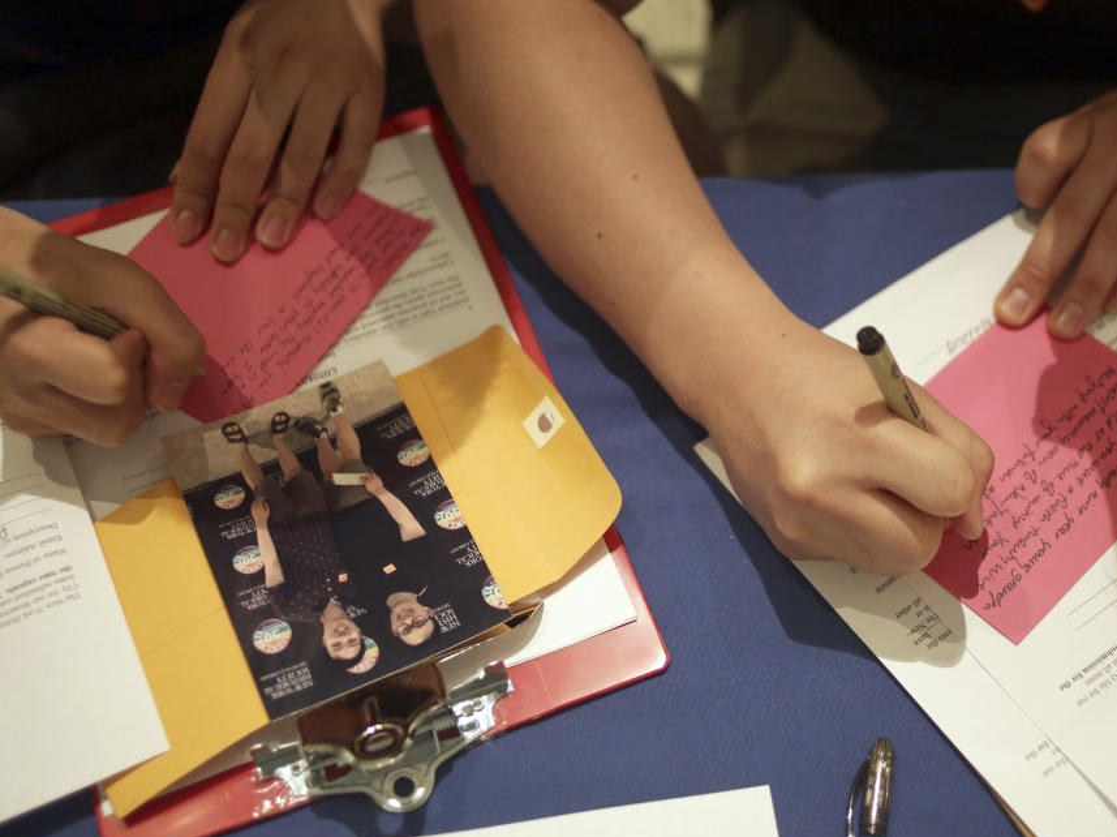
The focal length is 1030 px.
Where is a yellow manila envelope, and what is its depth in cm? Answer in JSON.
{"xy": [484, 476], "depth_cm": 43.2}
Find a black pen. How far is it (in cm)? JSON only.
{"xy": [889, 376], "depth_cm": 36.8}
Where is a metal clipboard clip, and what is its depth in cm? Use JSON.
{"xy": [387, 738], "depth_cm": 39.3}
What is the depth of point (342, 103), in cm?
49.6
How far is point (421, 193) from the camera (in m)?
0.508
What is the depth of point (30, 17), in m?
0.490
